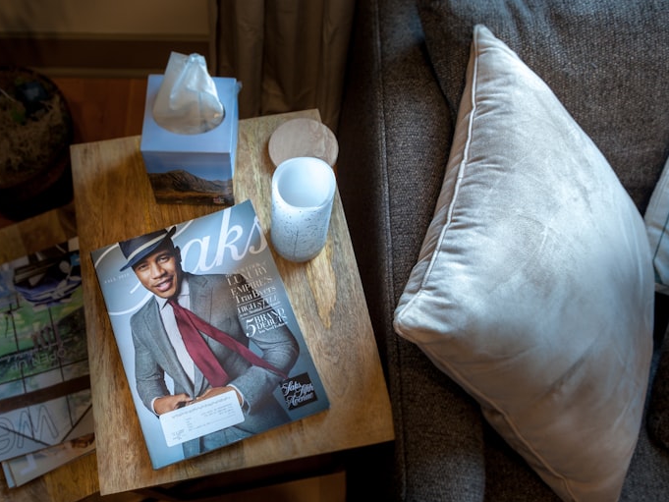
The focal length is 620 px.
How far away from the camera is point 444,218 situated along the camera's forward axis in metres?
0.84

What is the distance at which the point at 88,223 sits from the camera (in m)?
0.90

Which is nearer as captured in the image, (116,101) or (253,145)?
(253,145)

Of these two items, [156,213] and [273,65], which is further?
[273,65]

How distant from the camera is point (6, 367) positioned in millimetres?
1006

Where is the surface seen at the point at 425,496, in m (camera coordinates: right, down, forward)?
(0.11, 0.31, 0.78)

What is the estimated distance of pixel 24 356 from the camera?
3.36ft

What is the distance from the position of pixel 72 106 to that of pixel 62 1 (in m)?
0.26

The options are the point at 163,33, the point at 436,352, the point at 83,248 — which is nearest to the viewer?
the point at 436,352

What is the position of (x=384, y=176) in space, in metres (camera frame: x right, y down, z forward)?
(0.07, -0.11, 0.94)

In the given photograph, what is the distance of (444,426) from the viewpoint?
0.82 m

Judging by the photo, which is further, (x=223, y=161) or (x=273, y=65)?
(x=273, y=65)

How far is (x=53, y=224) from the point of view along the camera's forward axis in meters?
1.18

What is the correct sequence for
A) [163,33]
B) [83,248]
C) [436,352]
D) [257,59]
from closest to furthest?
[436,352]
[83,248]
[257,59]
[163,33]

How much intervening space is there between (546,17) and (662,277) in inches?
17.1

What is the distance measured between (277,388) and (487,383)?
262mm

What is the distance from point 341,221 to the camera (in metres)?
0.93

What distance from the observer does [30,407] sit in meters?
0.99

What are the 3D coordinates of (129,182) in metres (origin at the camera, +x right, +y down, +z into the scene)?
(-0.31, -0.11, 0.93)

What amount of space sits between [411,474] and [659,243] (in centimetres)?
55

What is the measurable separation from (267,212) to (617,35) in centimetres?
57

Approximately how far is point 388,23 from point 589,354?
1.96ft

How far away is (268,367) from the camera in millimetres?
806
